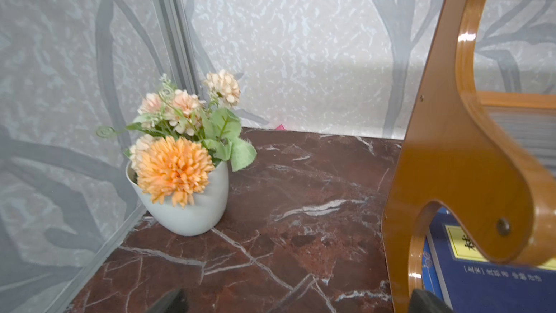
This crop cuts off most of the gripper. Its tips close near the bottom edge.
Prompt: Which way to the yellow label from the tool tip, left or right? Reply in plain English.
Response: My answer: right.

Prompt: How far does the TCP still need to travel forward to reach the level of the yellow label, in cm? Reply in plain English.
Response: About 9.3 cm.

